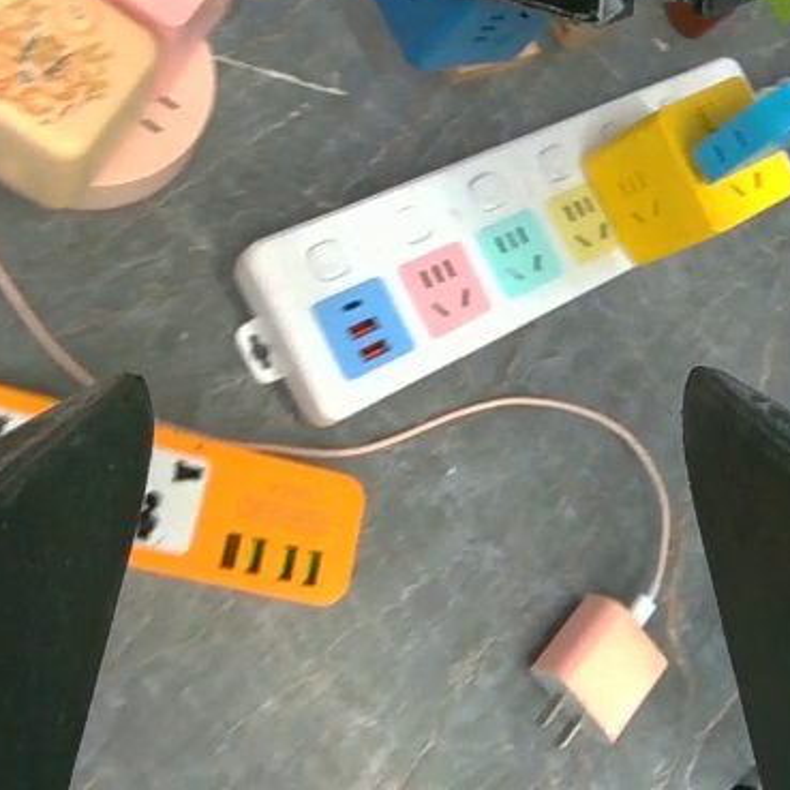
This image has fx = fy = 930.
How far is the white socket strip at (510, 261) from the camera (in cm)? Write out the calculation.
Real size ≈ 7.8 cm
Edges: (470, 159), (534, 320)
Size in the image = √((534 - 470)² + (320 - 159)²) = 173 px
Depth = focal length × real size / size in the image = 930 × 7.8 / 173 = 41.9 cm
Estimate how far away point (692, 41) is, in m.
0.540
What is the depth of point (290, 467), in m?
0.349
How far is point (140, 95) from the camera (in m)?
0.321
